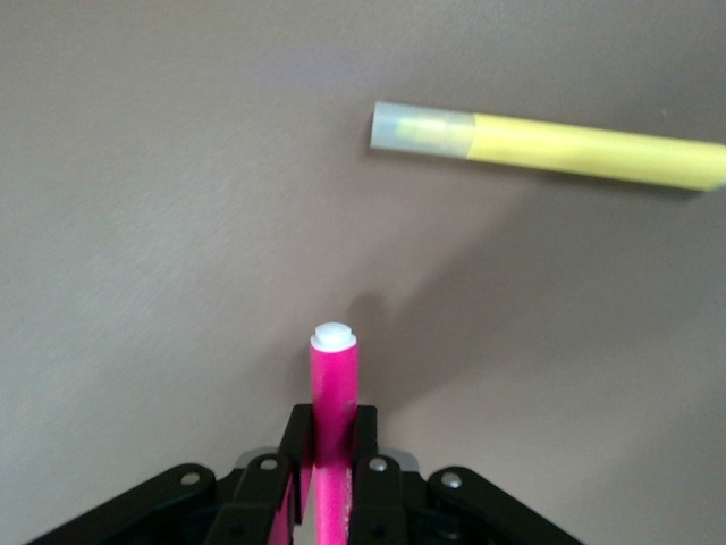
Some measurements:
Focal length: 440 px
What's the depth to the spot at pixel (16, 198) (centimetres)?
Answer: 16.8 cm.
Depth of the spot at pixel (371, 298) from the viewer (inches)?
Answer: 7.0 in.
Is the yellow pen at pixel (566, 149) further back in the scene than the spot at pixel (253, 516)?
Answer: Yes.
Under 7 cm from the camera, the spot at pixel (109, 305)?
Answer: No.
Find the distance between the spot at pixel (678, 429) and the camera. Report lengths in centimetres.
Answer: 19.1 cm.
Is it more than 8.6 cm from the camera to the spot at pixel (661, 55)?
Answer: Yes.
